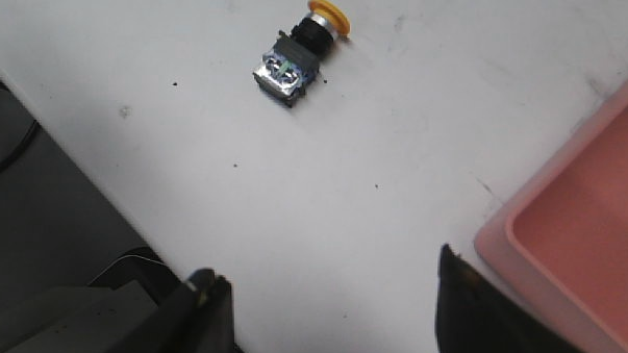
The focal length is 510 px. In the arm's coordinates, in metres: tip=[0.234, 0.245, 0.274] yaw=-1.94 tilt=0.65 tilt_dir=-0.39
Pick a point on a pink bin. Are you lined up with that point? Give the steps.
Pink bin: pixel (573, 242)
Spot straight below the gripper: (329, 311)
Offset right in the picture ≈ 0.174 m
Offset up in the picture ≈ 0.044 m
Picture right, in the arm's axes = (cos(yaw), sin(yaw)) = (cos(-1.94), sin(-1.94)) = (-0.361, -0.933)
Picture up, in the arm's axes = (-sin(yaw), cos(yaw)) = (0.933, -0.361)
Move = offset right × picture right + offset up × picture up = 0.174 × (-0.361, -0.933) + 0.044 × (0.933, -0.361) = (-0.022, -0.178) m
New position = tip + move = (0.234, 0.245) + (-0.022, -0.178) = (0.212, 0.067) m
Length of the move = √((-0.022)² + (-0.178)²) = 0.179 m
Lined up (within 0.02 m)? 0.179 ≥ 0.02, so no
